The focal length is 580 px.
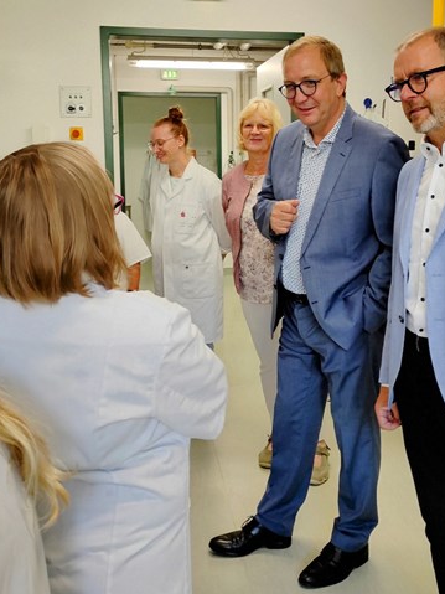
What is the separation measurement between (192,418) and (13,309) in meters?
0.36

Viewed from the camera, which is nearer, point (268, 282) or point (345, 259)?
point (345, 259)

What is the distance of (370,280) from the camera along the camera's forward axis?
1.77 metres

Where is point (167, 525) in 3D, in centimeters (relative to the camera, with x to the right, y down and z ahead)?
(-10, 41, 112)

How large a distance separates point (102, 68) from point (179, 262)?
1.57m

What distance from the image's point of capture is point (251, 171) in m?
2.60

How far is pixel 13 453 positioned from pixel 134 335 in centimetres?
29

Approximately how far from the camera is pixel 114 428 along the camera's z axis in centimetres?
100

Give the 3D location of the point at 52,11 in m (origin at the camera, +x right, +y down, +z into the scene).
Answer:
(-1.07, -1.79, 3.60)

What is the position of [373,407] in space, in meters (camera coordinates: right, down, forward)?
(0.49, 0.36, 1.92)

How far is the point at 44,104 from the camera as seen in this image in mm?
3725

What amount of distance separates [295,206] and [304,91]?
36 cm

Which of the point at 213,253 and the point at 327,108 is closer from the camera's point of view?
the point at 327,108

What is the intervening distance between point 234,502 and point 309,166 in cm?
141

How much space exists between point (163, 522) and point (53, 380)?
0.35 m

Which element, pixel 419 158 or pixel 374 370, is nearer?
pixel 419 158

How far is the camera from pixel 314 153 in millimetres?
1892

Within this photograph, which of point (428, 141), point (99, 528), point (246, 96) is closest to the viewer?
point (99, 528)

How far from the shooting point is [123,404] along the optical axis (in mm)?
990

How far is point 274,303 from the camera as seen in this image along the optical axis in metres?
2.07

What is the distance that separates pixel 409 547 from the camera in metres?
2.16

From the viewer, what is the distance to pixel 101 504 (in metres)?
1.07

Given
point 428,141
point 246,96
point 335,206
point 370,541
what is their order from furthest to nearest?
point 246,96 → point 370,541 → point 335,206 → point 428,141
